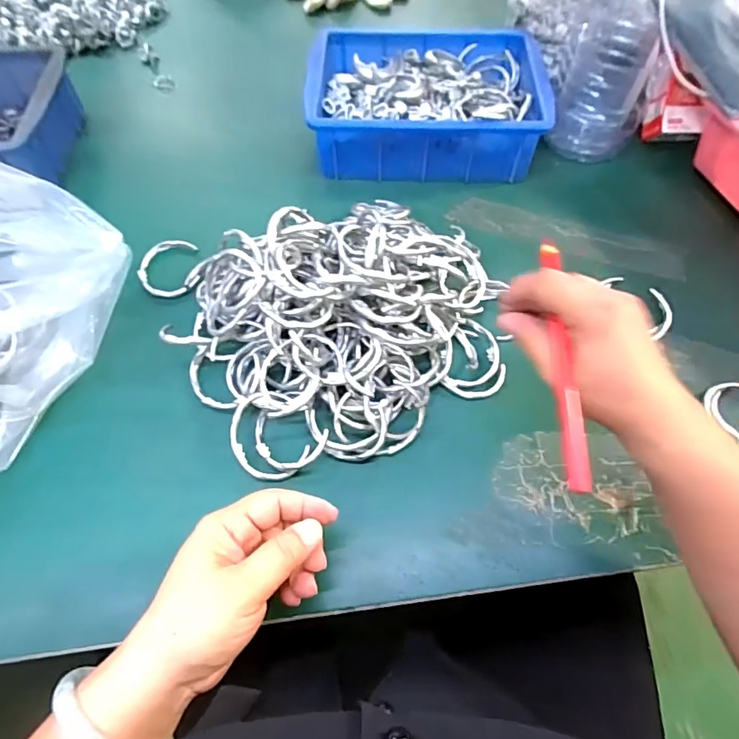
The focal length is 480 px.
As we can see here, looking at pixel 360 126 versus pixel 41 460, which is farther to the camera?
pixel 360 126

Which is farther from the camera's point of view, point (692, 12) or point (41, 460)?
point (692, 12)

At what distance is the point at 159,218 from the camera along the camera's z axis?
51.2 centimetres

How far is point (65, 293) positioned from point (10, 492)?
15.0cm

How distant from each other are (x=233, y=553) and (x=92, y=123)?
21.89 inches

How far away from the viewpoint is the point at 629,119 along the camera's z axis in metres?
0.509

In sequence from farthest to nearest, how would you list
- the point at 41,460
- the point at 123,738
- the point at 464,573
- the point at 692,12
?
the point at 692,12
the point at 41,460
the point at 464,573
the point at 123,738

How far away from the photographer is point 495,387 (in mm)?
391

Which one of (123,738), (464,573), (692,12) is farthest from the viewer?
(692,12)

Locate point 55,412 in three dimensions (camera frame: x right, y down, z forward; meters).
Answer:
(-0.245, 0.034, 0.374)

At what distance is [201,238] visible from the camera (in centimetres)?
49.9

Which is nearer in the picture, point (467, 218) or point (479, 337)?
point (479, 337)

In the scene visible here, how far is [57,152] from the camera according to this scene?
51.1 centimetres

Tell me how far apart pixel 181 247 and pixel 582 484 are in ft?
1.373

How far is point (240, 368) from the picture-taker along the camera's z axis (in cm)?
39.1

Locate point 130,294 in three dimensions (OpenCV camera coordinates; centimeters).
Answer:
(-21.3, -6.7, 42.6)

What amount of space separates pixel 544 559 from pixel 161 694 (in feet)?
0.795

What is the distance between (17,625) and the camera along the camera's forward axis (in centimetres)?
31.2

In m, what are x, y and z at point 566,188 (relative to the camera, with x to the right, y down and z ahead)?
(0.213, -0.197, 0.520)

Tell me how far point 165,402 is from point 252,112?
1.368ft

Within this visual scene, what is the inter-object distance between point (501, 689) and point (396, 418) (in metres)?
0.234

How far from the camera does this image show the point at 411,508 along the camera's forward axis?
349mm

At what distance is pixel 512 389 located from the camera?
1.284ft
